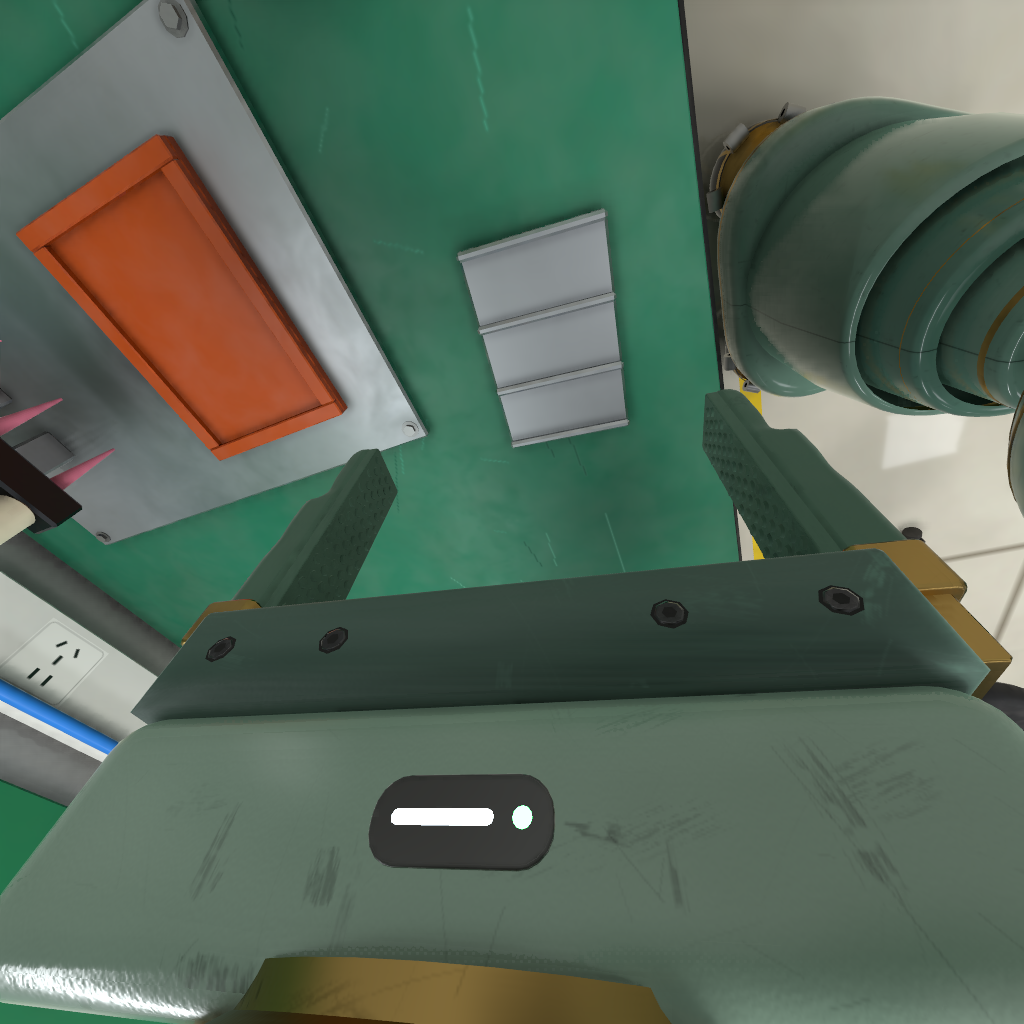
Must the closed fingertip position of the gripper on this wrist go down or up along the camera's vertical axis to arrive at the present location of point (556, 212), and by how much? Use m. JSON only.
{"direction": "up", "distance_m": 0.171}

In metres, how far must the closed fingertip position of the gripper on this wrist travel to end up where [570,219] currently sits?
0.202

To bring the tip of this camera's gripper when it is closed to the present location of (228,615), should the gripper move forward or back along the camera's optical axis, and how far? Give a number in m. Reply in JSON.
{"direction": "back", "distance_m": 0.073}

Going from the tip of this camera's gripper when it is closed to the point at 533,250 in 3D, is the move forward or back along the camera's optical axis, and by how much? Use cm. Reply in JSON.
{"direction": "forward", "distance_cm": 13.4}

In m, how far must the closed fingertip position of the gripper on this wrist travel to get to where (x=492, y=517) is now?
0.287

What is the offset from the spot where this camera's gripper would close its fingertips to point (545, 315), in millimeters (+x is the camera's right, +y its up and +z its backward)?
(15, 116, -152)

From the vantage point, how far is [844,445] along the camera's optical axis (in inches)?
47.68

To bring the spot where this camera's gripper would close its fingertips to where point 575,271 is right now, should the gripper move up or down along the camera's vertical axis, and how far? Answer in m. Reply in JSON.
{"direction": "up", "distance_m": 0.140}

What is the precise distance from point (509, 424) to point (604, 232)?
15.0cm

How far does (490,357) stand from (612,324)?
0.093 metres

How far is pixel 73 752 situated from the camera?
1.670ft

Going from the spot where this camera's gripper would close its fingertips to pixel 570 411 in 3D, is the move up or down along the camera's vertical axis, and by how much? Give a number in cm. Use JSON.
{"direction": "up", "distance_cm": 6.0}

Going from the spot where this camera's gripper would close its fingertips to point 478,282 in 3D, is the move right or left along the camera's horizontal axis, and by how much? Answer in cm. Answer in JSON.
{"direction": "left", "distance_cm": 3.2}

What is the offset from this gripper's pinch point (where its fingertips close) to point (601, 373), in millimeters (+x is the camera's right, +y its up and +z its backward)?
(60, 83, -176)

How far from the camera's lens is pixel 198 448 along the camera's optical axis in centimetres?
39.8

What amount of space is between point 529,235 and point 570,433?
144 millimetres

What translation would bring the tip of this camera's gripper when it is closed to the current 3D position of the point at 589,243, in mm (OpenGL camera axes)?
(42, 152, -129)

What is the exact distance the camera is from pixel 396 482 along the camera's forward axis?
0.417 m

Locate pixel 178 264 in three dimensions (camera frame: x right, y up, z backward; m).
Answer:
(-0.230, 0.171, -0.296)

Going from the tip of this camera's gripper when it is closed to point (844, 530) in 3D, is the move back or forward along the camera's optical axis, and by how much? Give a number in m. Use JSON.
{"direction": "back", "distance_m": 0.072}
